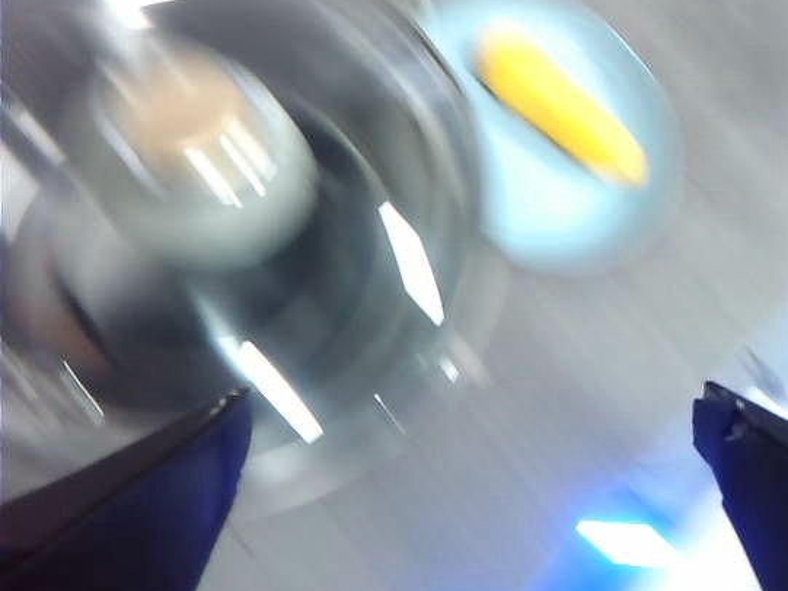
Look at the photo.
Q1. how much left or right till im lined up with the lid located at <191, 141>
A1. 9.1 cm to the left

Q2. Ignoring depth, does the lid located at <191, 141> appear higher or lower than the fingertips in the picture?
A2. higher

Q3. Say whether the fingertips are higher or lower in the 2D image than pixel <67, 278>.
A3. lower

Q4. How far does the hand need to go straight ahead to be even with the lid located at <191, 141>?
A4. 9.8 cm

